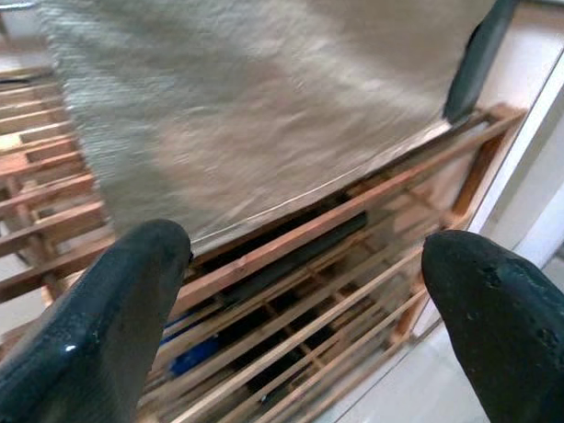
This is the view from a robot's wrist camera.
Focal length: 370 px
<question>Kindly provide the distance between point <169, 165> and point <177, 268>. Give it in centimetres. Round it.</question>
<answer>11cm or so.</answer>
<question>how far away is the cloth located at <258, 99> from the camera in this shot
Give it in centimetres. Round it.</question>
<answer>Roughly 21cm.</answer>
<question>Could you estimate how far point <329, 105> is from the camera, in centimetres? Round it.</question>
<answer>The depth is 25cm.</answer>
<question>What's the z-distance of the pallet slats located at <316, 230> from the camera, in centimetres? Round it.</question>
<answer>Depth: 31cm.</answer>
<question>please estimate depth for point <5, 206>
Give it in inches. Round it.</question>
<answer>About 12in.</answer>
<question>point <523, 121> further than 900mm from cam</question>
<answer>no</answer>
